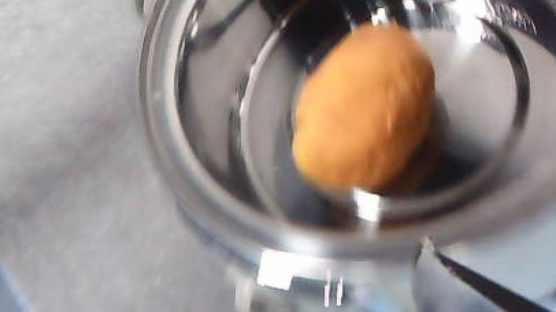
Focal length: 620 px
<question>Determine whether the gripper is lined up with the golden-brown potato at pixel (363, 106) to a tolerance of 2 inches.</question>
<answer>no</answer>
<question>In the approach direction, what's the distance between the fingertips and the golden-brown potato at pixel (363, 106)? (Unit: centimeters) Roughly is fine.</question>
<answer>17 centimeters forward.</answer>
